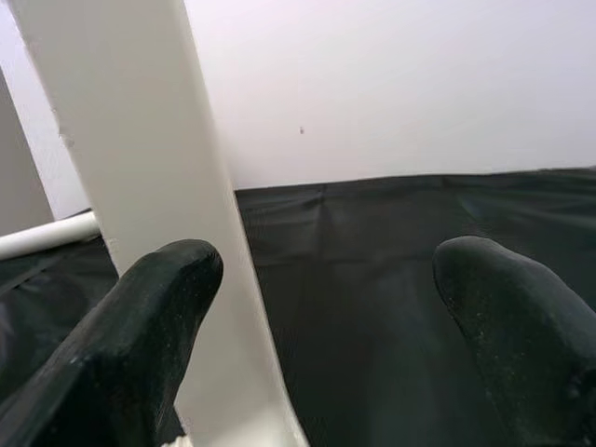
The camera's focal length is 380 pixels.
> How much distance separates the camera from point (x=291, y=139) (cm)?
~67.0 centimetres
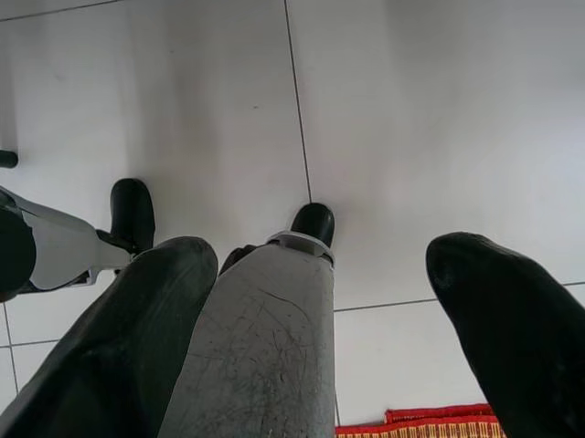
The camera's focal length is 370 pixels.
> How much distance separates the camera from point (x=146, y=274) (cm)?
~7.3 centimetres
